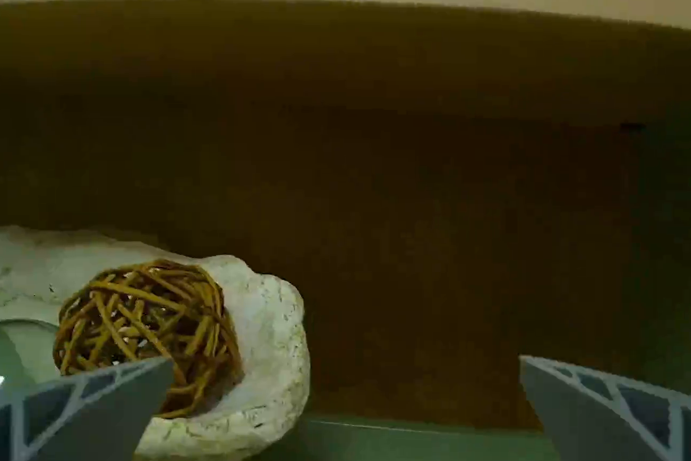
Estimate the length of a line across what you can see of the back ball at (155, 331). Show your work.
Real span: about 8.7 cm
Opposite edges: (72, 295), (241, 368)
Apparent span = sqrt((241 - 72)^2 + (368 - 295)^2) = 184 px
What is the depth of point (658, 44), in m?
0.21
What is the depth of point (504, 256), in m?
0.47
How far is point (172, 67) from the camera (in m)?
0.35
